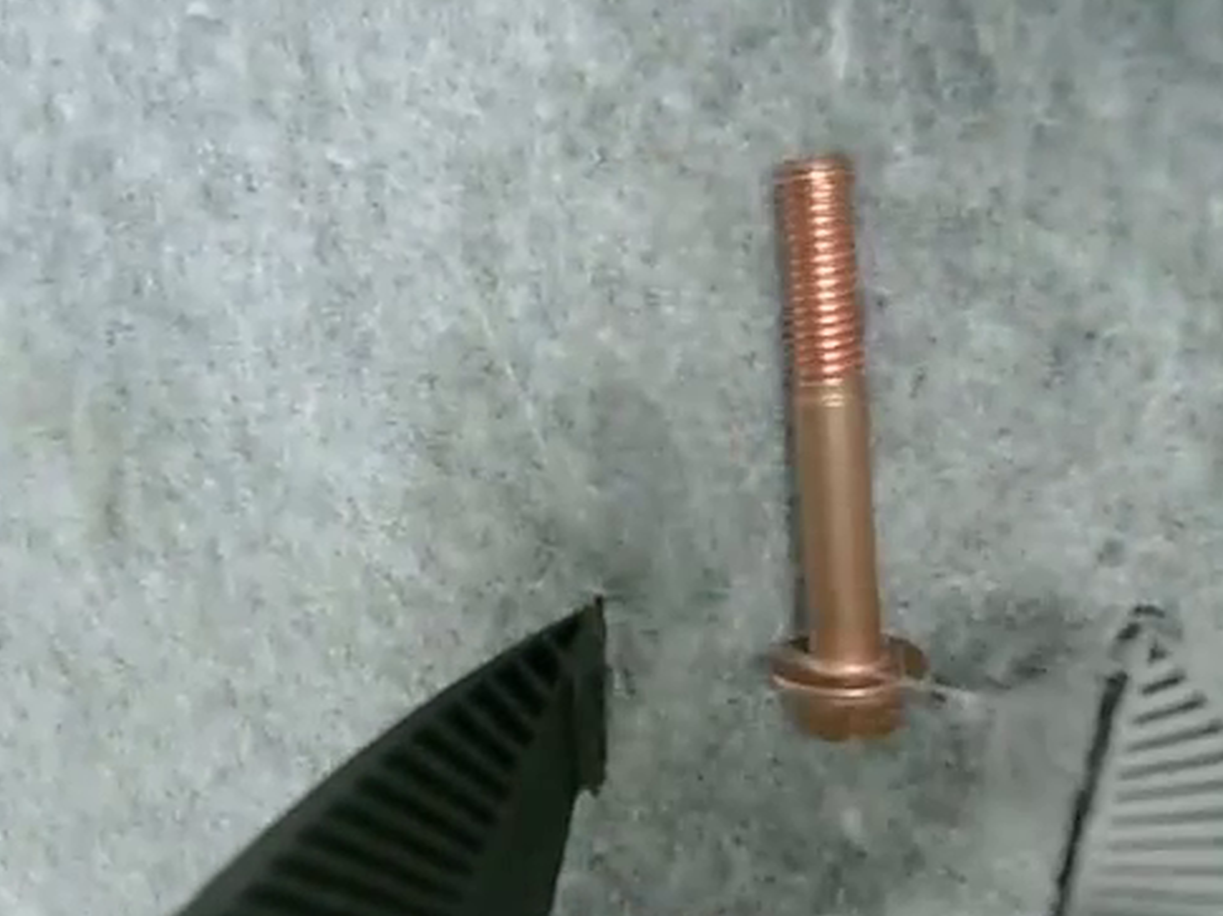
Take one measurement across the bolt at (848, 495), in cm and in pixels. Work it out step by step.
Actual size ≈ 8.0 cm
Opposite edges: (848, 165), (848, 738)
Apparent size = 738 - 165 = 573 px
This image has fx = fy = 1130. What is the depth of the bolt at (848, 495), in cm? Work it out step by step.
Distance from the camera = focal length × actual size / apparent size = 1130 × 8.0 / 573 = 15.8 cm
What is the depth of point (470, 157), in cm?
18.2
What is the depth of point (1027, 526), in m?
0.15
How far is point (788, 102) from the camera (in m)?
0.15
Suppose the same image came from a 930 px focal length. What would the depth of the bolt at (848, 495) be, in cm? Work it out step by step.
Distance from the camera = focal length × actual size / apparent size = 930 × 8.0 / 573 = 13.0 cm
